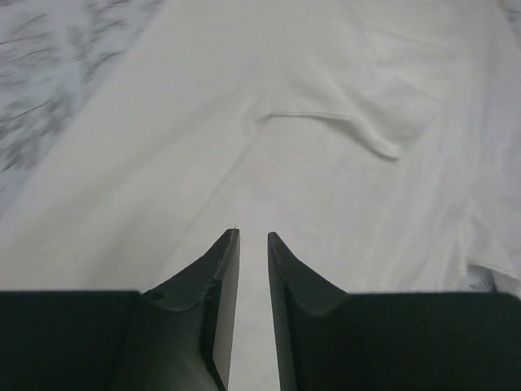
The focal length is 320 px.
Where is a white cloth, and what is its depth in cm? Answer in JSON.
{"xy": [248, 117], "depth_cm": 27.0}
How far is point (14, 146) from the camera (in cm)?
21.8
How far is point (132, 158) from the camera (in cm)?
24.1
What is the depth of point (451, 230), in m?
0.34
